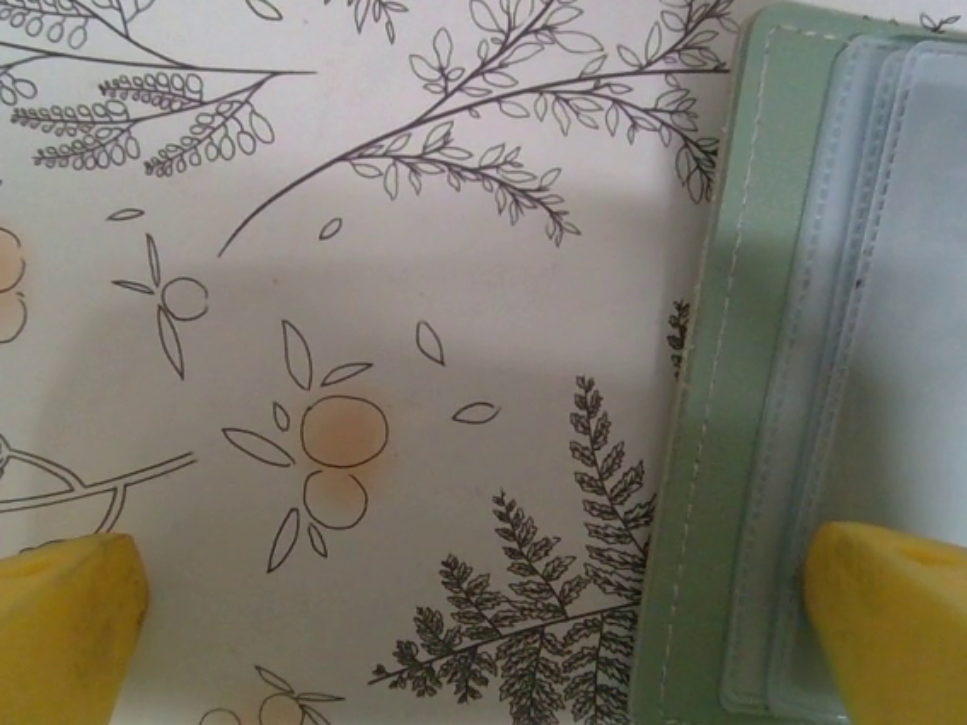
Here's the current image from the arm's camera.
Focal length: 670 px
From the fingertips, how far forward (along the gripper axis) is the small sage-green folding wallet @ (838, 391) (cm)? Round it. Spell it out.
one centimetre

